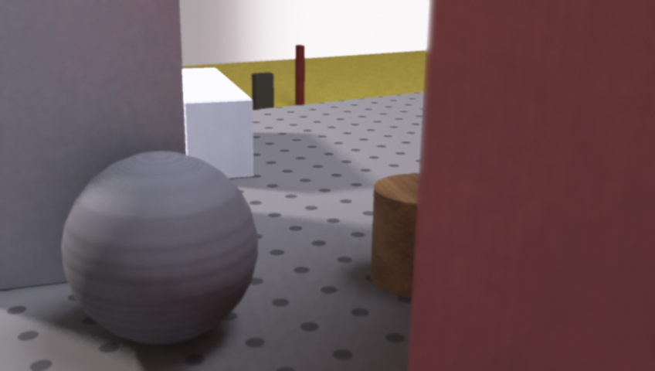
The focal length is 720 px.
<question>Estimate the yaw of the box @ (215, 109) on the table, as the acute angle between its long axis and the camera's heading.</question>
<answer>18 deg.</answer>
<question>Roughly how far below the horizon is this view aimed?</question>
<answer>18 deg.</answer>
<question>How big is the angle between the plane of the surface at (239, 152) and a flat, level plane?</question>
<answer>90 deg.</answer>
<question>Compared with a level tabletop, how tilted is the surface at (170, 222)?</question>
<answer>53 deg.</answer>
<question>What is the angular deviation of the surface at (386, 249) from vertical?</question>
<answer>0 deg.</answer>
